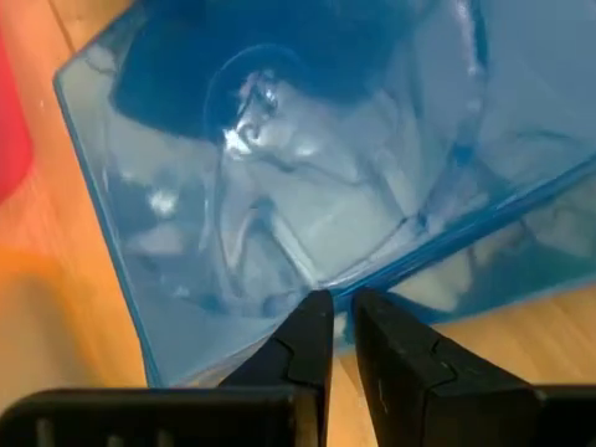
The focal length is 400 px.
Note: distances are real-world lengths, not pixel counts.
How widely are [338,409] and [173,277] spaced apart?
0.072 m

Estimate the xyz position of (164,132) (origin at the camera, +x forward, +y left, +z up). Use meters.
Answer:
(0.152, 0.050, 0.034)

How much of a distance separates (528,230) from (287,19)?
0.100 metres

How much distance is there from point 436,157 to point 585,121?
0.117 ft

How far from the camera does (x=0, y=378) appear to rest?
137mm

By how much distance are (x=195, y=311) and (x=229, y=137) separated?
6.2cm

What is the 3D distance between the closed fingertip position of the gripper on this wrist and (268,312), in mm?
29

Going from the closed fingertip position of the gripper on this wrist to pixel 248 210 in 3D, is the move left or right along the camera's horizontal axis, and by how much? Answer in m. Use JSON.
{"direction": "left", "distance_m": 0.028}

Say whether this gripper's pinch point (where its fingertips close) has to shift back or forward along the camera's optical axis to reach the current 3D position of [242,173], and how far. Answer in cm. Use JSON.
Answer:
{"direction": "forward", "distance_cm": 3.0}

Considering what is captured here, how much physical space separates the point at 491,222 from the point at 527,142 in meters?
0.022

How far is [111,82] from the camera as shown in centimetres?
15.7

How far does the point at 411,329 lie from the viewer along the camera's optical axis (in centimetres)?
7.8

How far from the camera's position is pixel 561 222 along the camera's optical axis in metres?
0.100

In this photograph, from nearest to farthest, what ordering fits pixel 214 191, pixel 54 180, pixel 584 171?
pixel 584 171, pixel 214 191, pixel 54 180

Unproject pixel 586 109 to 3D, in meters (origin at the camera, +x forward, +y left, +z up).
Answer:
(0.098, -0.071, 0.028)

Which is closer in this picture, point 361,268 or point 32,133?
point 361,268

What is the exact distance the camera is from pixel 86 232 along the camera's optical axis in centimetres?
18.8

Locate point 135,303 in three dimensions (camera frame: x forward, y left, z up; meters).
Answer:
(0.152, 0.061, -0.030)

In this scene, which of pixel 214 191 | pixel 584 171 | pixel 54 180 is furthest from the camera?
pixel 54 180

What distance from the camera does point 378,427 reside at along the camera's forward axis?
0.085m

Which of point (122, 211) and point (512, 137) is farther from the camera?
point (122, 211)

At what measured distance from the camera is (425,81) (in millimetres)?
115

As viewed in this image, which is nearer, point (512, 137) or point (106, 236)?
point (512, 137)

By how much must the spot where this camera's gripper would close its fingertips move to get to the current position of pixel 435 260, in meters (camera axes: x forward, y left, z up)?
(0.000, -0.026, 0.011)

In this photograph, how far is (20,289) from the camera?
0.549ft

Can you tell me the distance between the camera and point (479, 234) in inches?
4.16
